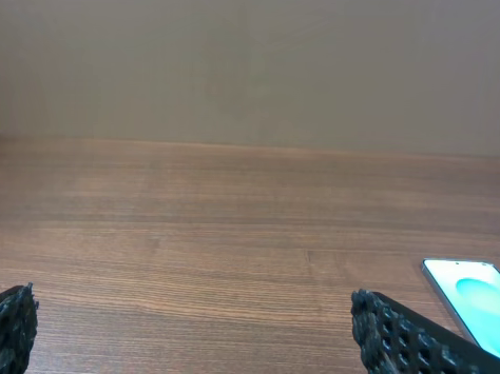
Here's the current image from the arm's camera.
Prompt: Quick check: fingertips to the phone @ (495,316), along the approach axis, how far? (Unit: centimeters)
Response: Around 14.5 cm forward.

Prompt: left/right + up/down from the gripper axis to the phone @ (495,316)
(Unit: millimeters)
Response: Shift 257 mm to the right and 161 mm down.

